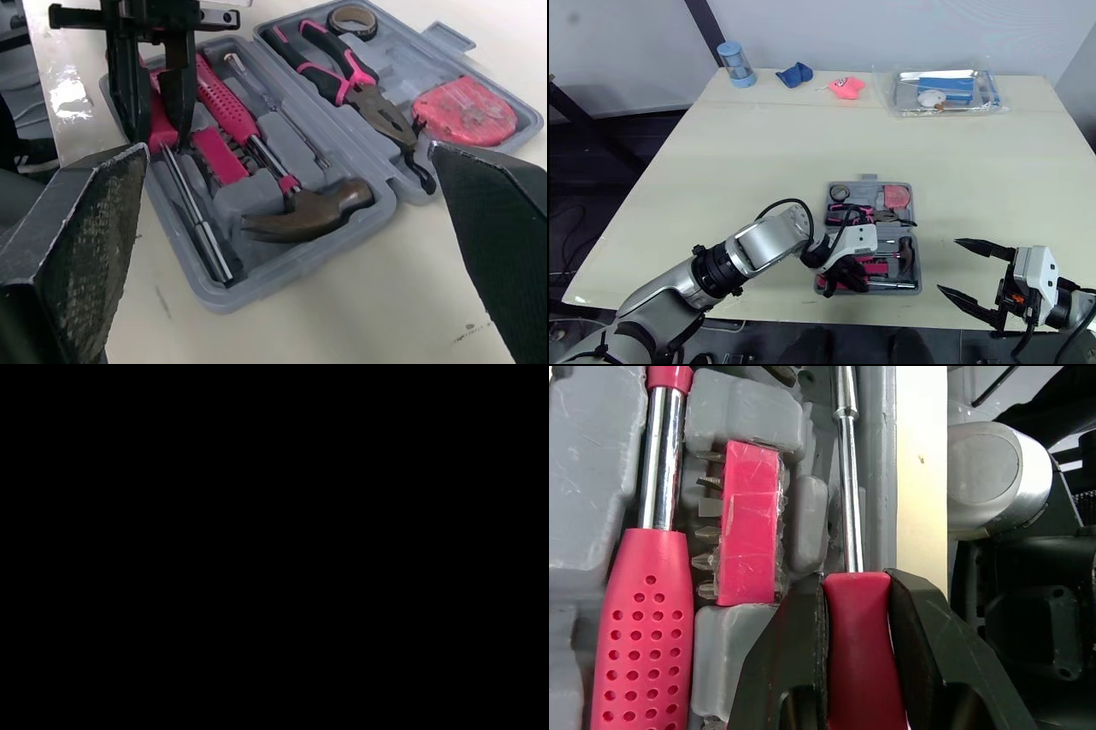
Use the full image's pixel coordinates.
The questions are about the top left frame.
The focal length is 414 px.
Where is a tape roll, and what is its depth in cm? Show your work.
Pixel: (351, 21)
Edges: (329, 14), (377, 26)
Size in the image = sqrt((377 - 329)^2 + (26 - 14)^2) = 49 px
Physical size ≈ 4.2 cm
Depth = focal length * physical size / size in the image = 414 * 4.2 / 49 = 35.5 cm
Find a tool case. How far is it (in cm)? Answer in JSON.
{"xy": [444, 39], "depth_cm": 32.2}
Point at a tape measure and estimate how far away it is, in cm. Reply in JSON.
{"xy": [463, 113], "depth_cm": 26.8}
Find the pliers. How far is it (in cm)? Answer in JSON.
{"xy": [344, 79], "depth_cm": 29.0}
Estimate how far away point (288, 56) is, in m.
0.316
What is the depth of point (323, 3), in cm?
36.4
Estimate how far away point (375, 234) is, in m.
0.227
